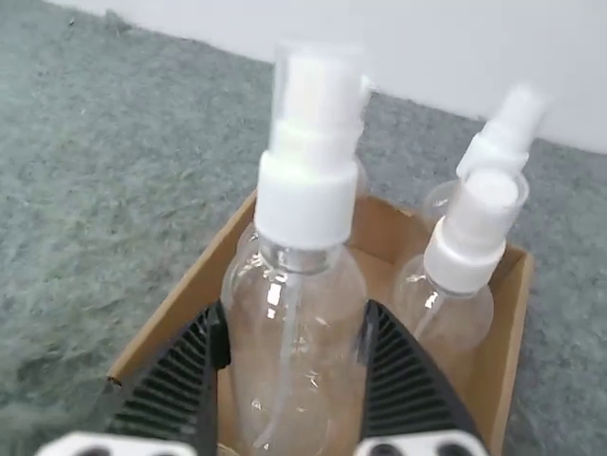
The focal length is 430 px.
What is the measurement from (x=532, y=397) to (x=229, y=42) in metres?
0.405

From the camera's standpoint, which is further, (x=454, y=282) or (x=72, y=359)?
(x=72, y=359)

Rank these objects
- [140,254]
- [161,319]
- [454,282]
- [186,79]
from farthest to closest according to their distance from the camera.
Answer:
[186,79] > [140,254] > [161,319] > [454,282]

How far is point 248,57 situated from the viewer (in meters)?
0.438

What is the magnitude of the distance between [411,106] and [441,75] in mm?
37

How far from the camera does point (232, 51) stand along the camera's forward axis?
0.443 m

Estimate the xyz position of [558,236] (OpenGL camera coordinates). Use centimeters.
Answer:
(17.1, -0.5, -29.9)

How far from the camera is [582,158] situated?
1.164 feet

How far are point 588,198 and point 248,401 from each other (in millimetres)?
308

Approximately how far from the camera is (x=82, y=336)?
239 mm

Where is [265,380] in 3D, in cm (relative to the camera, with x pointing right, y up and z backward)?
(-1.4, -4.4, -12.4)

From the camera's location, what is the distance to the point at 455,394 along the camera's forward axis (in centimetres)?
9.0

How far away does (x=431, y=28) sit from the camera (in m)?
0.360

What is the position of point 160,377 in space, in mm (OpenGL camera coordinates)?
(-33, -33, -94)

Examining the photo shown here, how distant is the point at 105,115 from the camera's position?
35.7 cm

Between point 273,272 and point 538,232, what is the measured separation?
0.846ft

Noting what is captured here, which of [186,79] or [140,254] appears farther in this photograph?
[186,79]

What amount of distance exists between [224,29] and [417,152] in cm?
23.7

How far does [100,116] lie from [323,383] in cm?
32.2

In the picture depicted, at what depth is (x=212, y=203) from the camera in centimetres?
30.3

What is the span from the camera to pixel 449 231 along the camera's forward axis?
0.132 m

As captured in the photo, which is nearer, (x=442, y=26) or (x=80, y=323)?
(x=80, y=323)

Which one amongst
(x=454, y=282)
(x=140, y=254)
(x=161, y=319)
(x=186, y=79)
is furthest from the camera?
(x=186, y=79)
